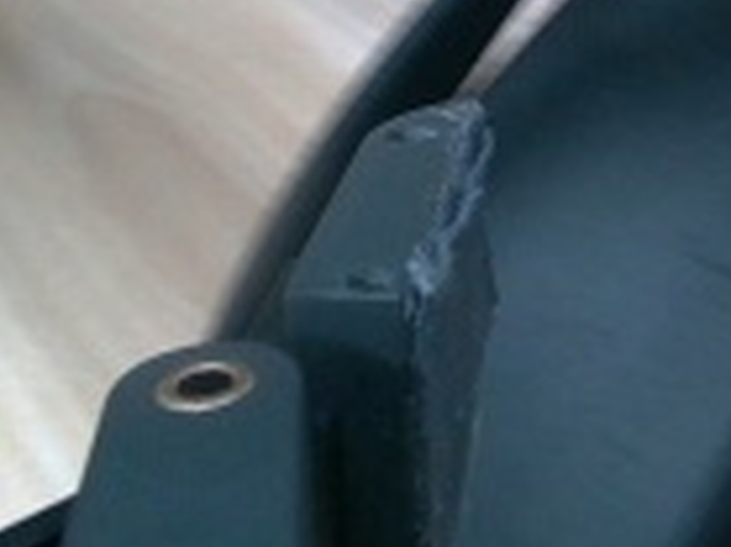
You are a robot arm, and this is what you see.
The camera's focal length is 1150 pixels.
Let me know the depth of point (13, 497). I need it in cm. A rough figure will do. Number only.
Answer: 23
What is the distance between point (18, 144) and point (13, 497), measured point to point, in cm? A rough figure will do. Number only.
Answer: 8
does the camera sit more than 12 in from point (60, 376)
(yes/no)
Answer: No
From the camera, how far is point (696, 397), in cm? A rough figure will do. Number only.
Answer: 17
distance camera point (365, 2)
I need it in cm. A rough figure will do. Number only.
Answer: 26
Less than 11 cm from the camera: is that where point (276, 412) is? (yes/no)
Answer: Yes
